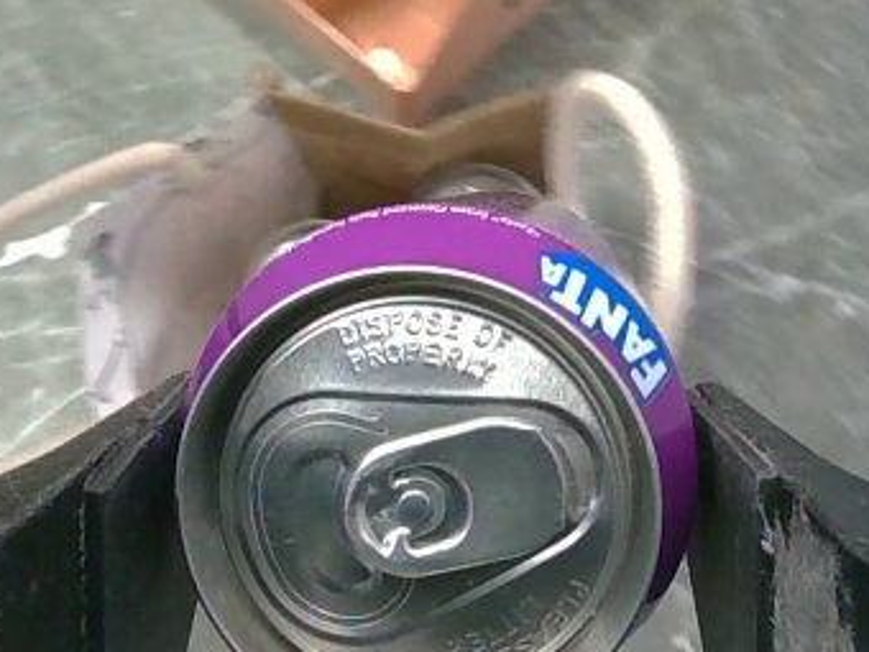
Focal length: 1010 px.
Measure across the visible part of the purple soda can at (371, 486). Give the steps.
True size ~ 6.2 cm
Endpoints: (181, 534), (690, 407)
Size in the image = sqrt((690 - 181)**2 + (534 - 407)**2) = 525 px
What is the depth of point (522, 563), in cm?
11.3
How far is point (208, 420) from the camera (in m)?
0.12
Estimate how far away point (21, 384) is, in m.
0.48
